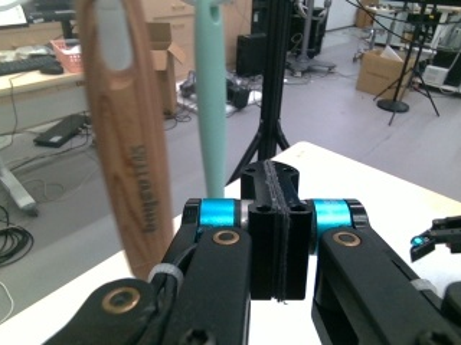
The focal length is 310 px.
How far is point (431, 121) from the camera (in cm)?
257.7
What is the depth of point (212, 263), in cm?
6.3
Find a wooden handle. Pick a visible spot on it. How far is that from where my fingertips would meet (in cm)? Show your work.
Where the fingertips would meet: at (263, 192), depth ≈ 11.4 cm
Wooden handle: at (123, 89), depth ≈ 9.2 cm
Forward = object depth - fingertip depth = 9.2 - 11.4 = -2.2 cm
Right of the fingertips ≈ -4.3 cm
Down from the fingertips ≈ -3.2 cm
Total distance = √(forward² + right² + down²) = √((-2.2)² + (-4.3)² + (-3.2)²) = 5.8 cm
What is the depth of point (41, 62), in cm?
142.4
